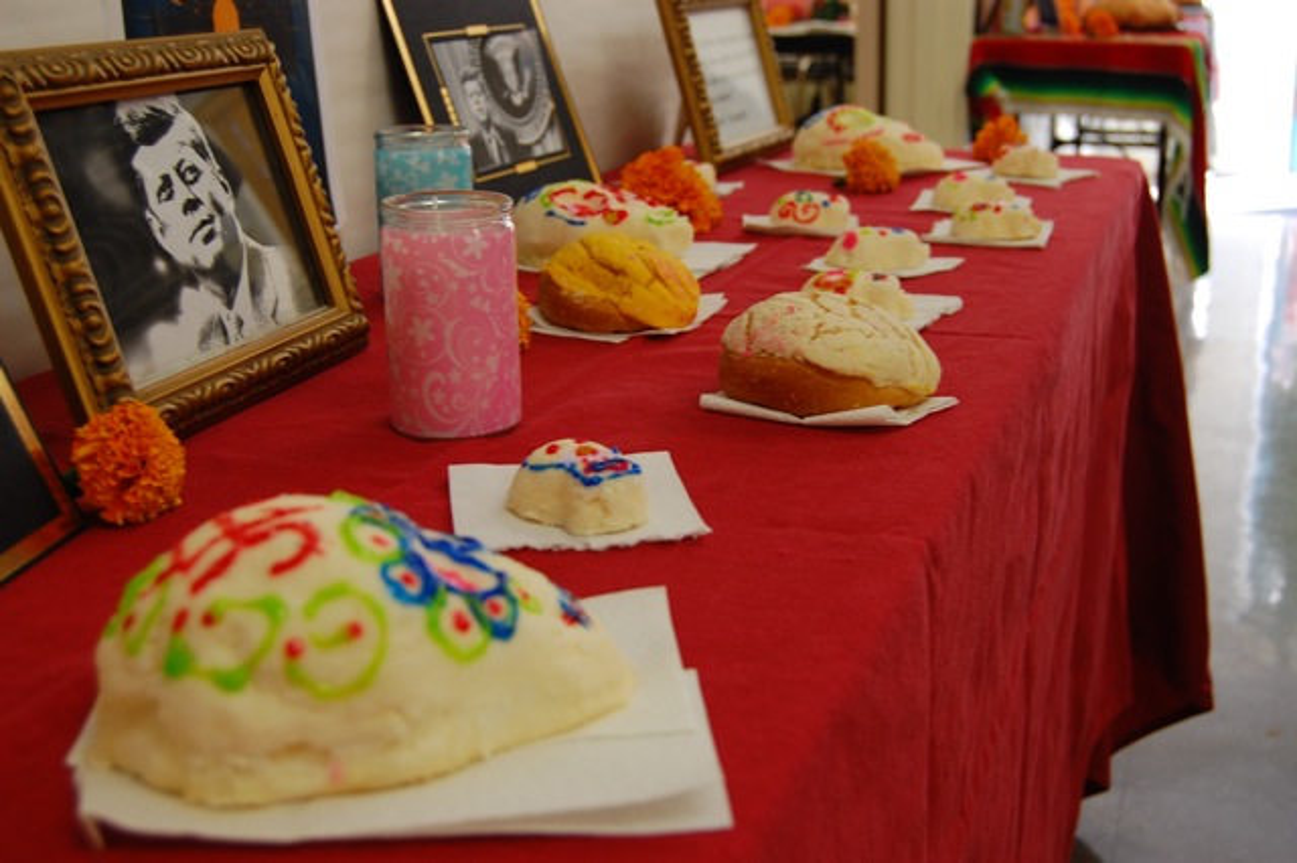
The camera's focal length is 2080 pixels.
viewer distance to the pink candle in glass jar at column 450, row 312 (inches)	42.9
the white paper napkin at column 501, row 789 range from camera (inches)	30.0
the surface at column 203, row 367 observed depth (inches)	43.7
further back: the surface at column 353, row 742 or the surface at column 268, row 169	surface at column 268, row 169
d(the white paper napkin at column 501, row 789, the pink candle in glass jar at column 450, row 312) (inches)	15.1
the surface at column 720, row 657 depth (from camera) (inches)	33.7
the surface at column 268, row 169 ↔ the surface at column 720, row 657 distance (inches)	19.4
